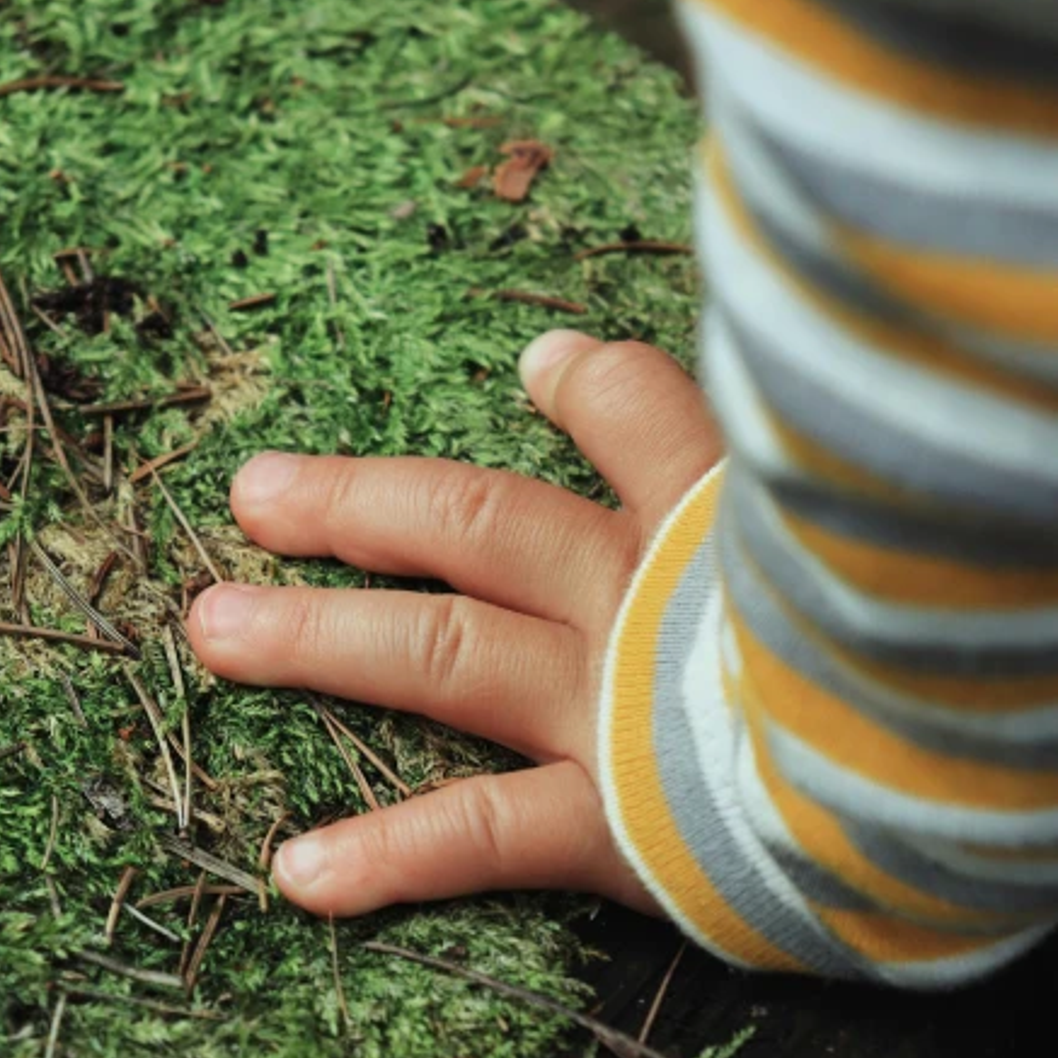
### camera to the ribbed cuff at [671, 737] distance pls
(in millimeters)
357 millimeters

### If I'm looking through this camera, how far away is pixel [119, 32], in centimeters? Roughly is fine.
46 centimeters

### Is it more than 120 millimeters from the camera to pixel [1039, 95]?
yes

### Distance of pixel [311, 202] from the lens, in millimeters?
440 millimeters

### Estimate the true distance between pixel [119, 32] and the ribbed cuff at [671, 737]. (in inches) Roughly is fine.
7 inches

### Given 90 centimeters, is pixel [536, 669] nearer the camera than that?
yes

